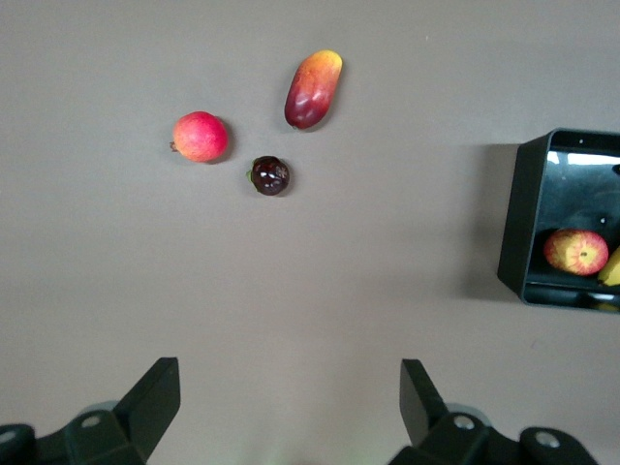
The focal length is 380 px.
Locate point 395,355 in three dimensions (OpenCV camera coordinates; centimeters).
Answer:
(14.3, 20.5, 64.8)

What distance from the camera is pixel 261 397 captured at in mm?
675

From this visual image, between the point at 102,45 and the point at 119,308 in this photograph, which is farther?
the point at 119,308

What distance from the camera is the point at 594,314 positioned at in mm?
623

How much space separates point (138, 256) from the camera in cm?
64.9

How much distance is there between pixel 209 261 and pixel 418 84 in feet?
1.460

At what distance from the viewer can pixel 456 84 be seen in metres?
0.579

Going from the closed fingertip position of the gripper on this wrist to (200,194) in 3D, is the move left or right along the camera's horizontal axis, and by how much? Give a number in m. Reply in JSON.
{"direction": "left", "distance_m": 0.178}

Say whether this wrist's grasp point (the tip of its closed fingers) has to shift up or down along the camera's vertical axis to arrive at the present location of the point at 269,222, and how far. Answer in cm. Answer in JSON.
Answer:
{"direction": "up", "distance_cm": 8.6}

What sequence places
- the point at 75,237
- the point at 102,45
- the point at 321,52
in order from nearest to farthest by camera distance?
the point at 321,52
the point at 102,45
the point at 75,237

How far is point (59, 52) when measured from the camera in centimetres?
60.5

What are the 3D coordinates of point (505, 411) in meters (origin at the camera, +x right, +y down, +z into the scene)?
(0.336, 0.306, 0.651)

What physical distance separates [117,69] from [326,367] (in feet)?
1.999

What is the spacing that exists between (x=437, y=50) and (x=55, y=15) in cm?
60.7

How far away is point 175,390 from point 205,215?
0.508m

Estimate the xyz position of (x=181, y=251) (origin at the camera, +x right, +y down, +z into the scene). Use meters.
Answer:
(-0.226, 0.025, 0.643)

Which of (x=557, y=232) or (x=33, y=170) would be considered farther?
(x=33, y=170)

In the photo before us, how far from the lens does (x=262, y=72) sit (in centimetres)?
59.2

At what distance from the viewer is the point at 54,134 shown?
624mm

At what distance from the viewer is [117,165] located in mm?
627

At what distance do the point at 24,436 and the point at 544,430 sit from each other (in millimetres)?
136

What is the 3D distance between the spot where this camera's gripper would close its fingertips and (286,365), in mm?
527

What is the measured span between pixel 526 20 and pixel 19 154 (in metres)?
0.844

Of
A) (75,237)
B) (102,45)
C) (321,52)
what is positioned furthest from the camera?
(75,237)

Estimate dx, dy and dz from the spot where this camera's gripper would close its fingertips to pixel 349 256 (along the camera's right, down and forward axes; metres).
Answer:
(0.070, -0.030, 0.462)

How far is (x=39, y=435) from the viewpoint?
71.2 cm
